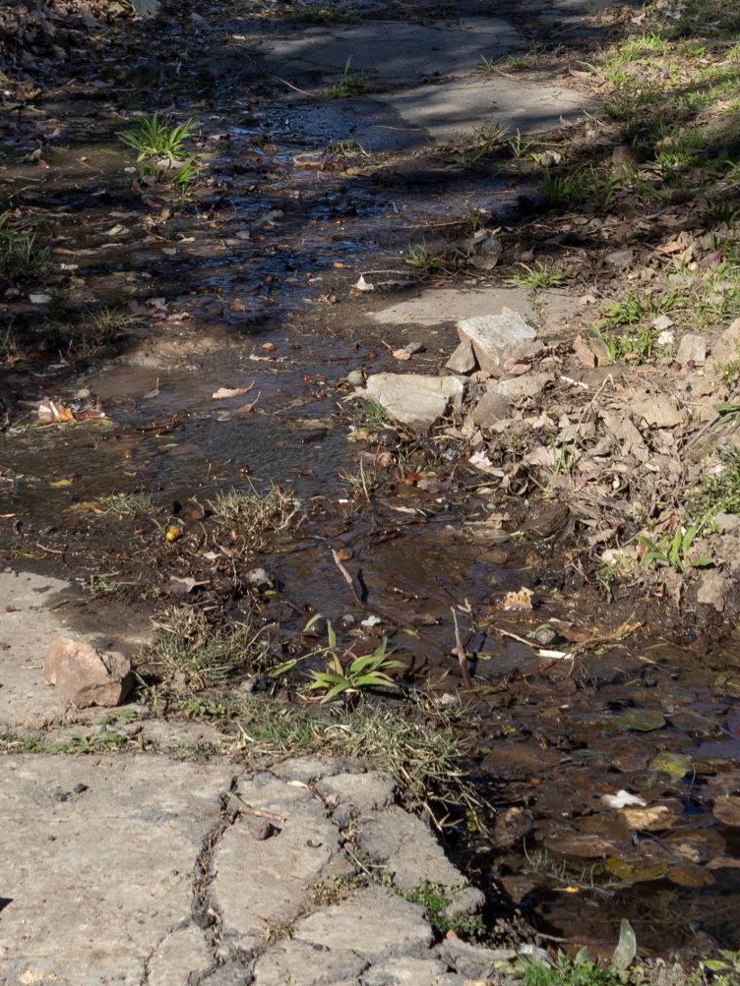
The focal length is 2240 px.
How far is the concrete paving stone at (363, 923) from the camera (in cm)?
305.1
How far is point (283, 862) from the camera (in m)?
3.186
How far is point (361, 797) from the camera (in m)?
3.410
